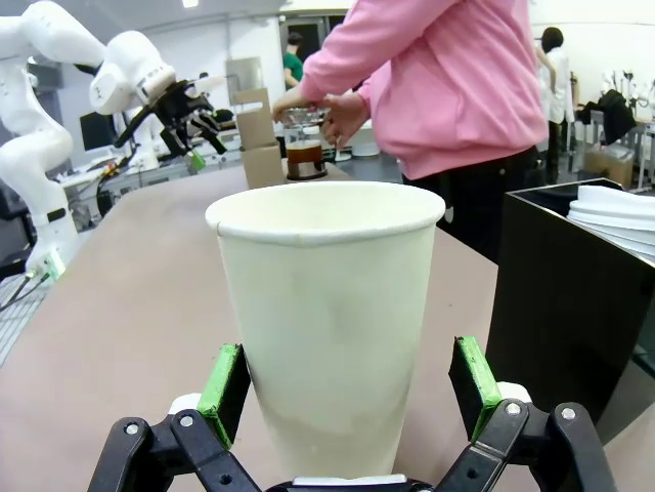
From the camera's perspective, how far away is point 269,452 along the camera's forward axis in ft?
0.723

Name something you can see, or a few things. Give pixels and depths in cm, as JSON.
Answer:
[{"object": "dark drink", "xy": [303, 157], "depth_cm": 84.5}, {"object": "cup", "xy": [328, 317], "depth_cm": 9.6}]

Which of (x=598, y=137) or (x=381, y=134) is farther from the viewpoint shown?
(x=598, y=137)

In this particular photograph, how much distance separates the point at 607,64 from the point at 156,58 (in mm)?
6951

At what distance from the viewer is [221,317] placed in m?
0.371

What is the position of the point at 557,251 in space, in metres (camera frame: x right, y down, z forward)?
(0.118, -0.001, 0.166)

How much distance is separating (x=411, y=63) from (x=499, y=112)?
0.561 ft

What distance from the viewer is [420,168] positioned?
636 mm

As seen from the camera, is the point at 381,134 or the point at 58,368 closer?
the point at 58,368

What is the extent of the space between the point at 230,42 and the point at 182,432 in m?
6.829

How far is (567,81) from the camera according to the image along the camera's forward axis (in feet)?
8.795

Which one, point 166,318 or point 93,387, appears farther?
point 166,318

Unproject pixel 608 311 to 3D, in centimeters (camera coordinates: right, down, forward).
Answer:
(13.0, 2.6, 13.6)

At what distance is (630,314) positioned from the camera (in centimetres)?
12.3

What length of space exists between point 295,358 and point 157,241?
0.573 m

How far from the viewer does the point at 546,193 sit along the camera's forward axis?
0.676 feet

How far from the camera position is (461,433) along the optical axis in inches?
8.49

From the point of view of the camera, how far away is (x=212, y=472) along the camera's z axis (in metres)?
0.073
